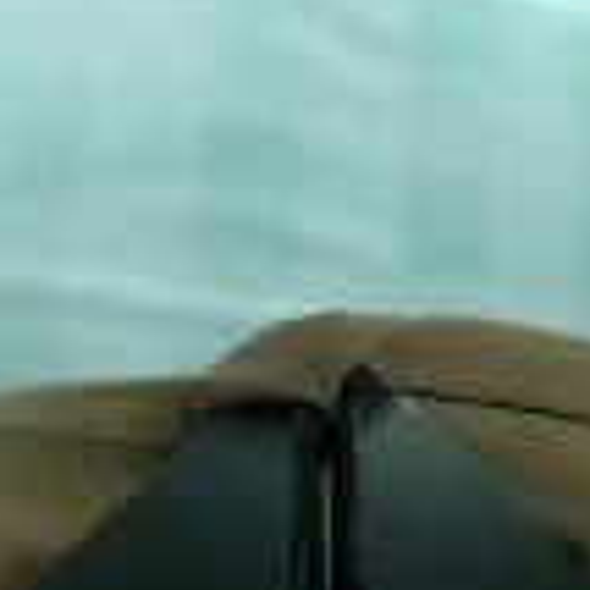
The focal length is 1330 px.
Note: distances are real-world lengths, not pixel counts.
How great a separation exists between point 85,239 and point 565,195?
0.621 ft

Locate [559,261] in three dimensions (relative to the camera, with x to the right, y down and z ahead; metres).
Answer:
(0.099, -0.012, 0.494)

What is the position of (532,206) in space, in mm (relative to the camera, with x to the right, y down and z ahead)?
(89, -33, 492)

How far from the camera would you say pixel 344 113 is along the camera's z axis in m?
0.463

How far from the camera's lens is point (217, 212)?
43.6cm

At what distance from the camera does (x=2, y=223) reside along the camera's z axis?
0.404 metres

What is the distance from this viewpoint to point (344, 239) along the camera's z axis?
455 mm

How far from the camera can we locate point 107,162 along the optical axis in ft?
1.384

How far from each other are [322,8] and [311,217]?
0.251 feet

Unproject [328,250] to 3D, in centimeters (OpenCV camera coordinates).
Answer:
(1.1, -1.5, 45.2)

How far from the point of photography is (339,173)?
1.504ft

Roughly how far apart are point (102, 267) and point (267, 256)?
0.187ft

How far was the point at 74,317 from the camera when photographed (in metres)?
0.410

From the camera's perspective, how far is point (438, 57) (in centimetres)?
48.4

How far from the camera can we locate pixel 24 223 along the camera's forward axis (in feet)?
1.336

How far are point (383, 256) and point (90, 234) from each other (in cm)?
10.5

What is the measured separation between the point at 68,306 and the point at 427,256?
0.431 ft

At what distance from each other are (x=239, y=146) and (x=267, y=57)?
0.111 feet
